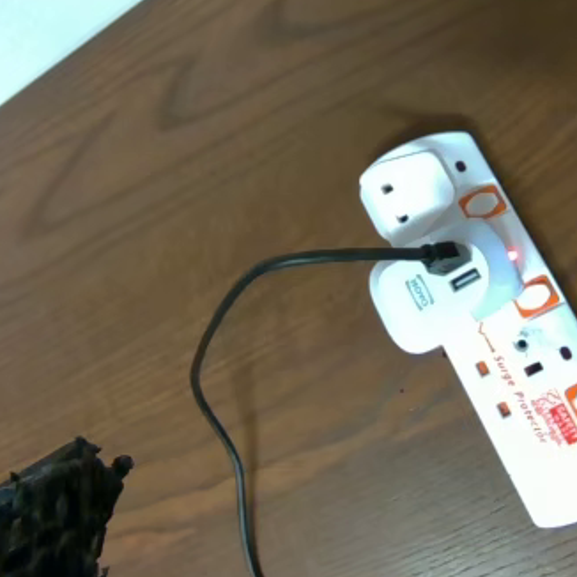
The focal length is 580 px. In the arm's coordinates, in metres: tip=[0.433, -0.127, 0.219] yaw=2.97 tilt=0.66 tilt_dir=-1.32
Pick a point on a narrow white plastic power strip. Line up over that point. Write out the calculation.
Narrow white plastic power strip: at (547, 400)
Going straight down, the gripper lands at: (495, 397)
Gap right in the picture ≈ 0.025 m
Gap up in the picture ≈ -0.001 m
Picture right, in the arm's axes = (cos(yaw), sin(yaw)) = (cos(2.97), sin(2.97)) = (-0.985, 0.171)
Picture up, in the arm's axes = (-sin(yaw), cos(yaw)) = (-0.171, -0.985)
Move = gap right · picture right + gap up · picture up = 0.025 · (-0.985, 0.171) + (-0.001) · (-0.171, -0.985) = (-0.024, 0.005) m
Goal = tip + move = (0.433, -0.127) + (-0.024, 0.005) = (0.409, -0.122) m
Distance to move = √((-0.024)² + 0.005²) = 0.025 m
Lined up before the move (within 0.02 m)? 0.025 ≥ 0.02, so no
